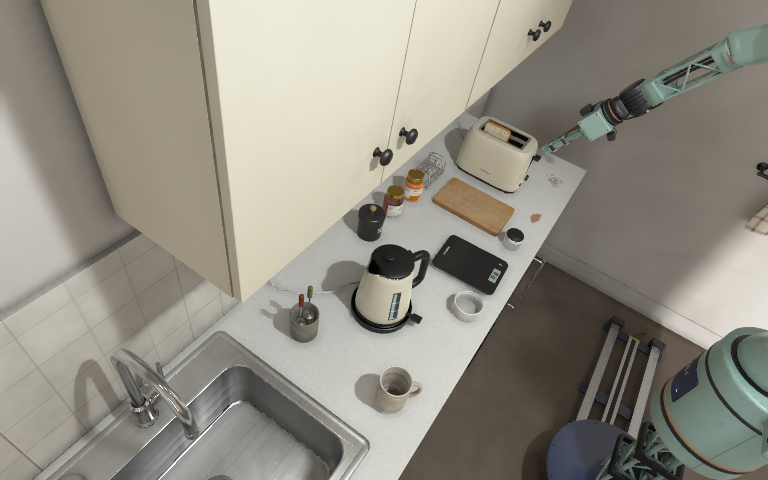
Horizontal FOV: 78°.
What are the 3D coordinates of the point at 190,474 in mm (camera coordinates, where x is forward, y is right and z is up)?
(1196, -483, -586)

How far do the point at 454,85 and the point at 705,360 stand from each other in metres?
0.988

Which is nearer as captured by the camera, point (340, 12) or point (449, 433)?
point (340, 12)

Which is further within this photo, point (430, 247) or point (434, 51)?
point (430, 247)

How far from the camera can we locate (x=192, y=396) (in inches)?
45.48

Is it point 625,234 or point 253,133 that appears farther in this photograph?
point 625,234

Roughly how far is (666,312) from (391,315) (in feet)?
6.835

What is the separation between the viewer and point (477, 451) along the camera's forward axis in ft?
6.860

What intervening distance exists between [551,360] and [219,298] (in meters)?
1.834

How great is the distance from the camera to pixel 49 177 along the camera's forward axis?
2.320ft

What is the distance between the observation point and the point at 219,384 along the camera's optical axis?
4.025 ft

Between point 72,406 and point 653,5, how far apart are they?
7.758 feet

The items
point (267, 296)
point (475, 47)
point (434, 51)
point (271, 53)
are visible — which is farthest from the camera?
point (267, 296)

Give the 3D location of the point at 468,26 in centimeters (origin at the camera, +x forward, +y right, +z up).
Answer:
(97.6, 17.2, 43.5)

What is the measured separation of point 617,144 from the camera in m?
2.330

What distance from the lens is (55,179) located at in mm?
717

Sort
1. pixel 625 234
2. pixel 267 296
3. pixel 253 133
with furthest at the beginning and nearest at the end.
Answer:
pixel 625 234, pixel 267 296, pixel 253 133

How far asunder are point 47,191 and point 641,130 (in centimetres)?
232.4

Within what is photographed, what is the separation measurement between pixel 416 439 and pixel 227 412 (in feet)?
1.732

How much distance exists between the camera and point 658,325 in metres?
2.739

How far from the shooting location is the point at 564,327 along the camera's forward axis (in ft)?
8.612

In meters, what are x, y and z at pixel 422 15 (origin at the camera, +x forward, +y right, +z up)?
(0.780, 0.063, 0.366)

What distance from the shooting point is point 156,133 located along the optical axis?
60.3 cm
